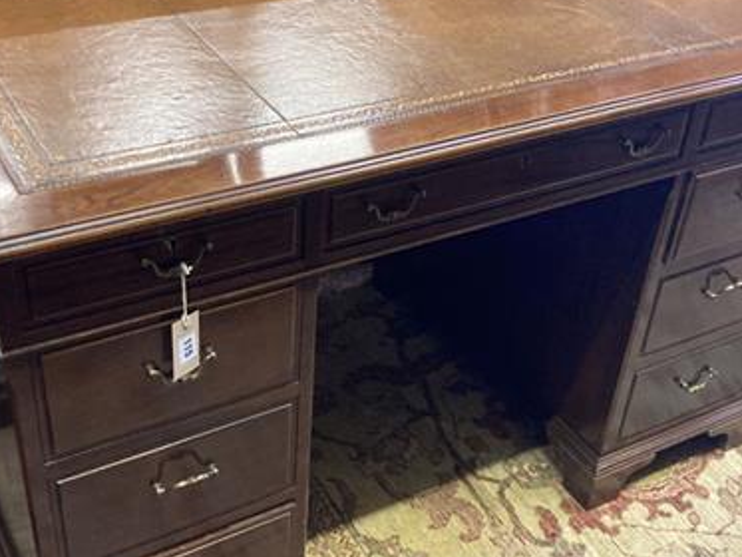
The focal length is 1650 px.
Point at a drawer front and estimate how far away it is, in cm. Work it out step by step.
Pixel: (502, 176)
Endpoints: (331, 223), (685, 128)
Size in pixels = √((685 - 331)² + (223 - 128)²) = 367 px
Real size ≈ 47.1 cm
Depth = focal length · real size / size in pixels = 1650 · 47.1 / 367 = 211.8 cm
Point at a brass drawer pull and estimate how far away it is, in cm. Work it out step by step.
Pixel: (191, 376)
Endpoints: (148, 376), (215, 359)
Size in pixels = √((215 - 148)² + (376 - 359)²) = 69 px
Real size ≈ 8.5 cm
Depth = focal length · real size / size in pixels = 1650 · 8.5 / 69 = 203.3 cm
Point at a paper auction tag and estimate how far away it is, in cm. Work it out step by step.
Pixel: (185, 345)
Endpoints: (180, 380), (189, 313)
Size in pixels = √((189 - 180)² + (380 - 313)²) = 68 px
Real size ≈ 8.2 cm
Depth = focal length · real size / size in pixels = 1650 · 8.2 / 68 = 199.0 cm
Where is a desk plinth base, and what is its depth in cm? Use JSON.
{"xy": [639, 452], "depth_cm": 271.2}
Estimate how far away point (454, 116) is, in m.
2.039
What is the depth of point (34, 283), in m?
1.852
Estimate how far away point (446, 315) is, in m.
3.045
